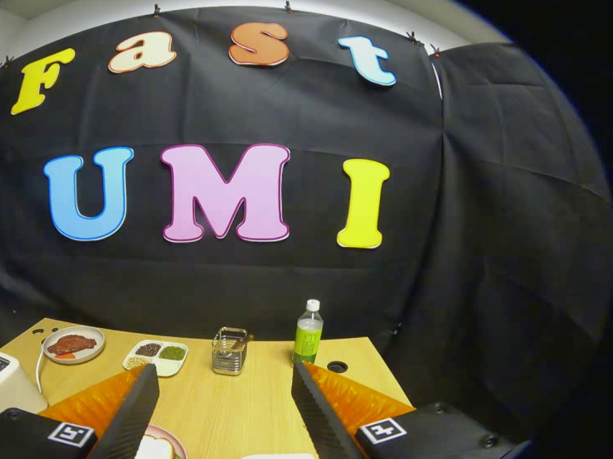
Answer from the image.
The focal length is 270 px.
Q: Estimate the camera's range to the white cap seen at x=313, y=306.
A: Maybe 0.596 m.
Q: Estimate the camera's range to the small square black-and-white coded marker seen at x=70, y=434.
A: Maybe 0.034 m.
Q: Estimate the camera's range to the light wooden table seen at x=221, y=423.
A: Maybe 0.377 m.
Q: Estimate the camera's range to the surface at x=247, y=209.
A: Maybe 0.756 m.
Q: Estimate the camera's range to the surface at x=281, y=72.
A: Maybe 0.755 m.
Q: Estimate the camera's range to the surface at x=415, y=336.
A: Maybe 0.944 m.
